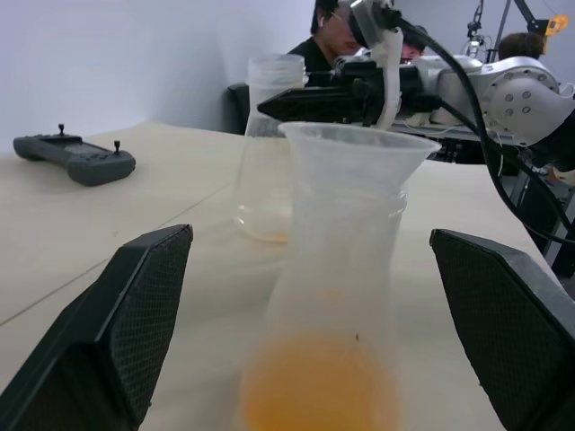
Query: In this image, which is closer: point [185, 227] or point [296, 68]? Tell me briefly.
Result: Point [185, 227], by the look of it.
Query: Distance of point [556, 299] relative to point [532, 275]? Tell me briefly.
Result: Estimated: 0.006 metres.
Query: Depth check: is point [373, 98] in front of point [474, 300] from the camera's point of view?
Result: nope
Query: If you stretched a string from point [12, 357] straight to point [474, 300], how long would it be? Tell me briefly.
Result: Around 0.248 metres.
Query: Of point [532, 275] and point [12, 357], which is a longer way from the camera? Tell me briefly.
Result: Looks like point [12, 357].
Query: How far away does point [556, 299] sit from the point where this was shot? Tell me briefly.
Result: Its depth is about 0.061 metres.
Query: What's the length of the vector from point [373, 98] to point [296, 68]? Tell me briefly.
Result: That's roughly 0.063 metres.
